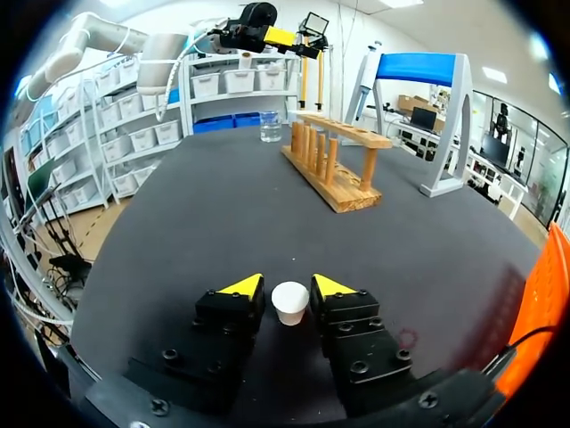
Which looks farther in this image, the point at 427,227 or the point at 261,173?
the point at 261,173

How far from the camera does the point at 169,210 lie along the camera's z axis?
0.697ft

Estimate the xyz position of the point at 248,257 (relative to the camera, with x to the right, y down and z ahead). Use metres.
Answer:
(-0.035, 0.042, 0.156)

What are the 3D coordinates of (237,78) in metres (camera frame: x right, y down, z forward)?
(-0.476, -1.207, 1.382)

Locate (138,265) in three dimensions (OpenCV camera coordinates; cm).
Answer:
(-14.8, 5.5, 13.5)

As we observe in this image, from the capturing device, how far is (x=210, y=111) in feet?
6.528

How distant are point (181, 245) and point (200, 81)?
74.06 inches

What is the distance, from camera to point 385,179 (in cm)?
29.3

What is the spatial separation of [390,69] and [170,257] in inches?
20.32

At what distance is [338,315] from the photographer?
0.071 metres

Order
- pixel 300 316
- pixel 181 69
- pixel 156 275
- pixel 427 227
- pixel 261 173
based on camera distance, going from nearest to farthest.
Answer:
pixel 300 316 < pixel 156 275 < pixel 427 227 < pixel 261 173 < pixel 181 69

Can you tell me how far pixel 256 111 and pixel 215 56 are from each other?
3.132ft

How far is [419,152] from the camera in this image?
2547 millimetres

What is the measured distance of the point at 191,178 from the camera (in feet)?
0.958

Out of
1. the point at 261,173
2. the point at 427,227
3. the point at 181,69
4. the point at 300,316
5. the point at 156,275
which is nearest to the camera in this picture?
the point at 300,316

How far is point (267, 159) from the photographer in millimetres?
364

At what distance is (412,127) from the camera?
154.3cm

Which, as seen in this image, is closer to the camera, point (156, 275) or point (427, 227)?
point (156, 275)

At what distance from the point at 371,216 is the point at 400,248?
0.057 metres

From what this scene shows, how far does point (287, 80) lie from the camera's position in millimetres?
1918

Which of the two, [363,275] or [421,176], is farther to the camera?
[421,176]

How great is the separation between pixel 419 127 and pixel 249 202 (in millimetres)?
2168

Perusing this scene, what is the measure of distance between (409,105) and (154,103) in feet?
11.806
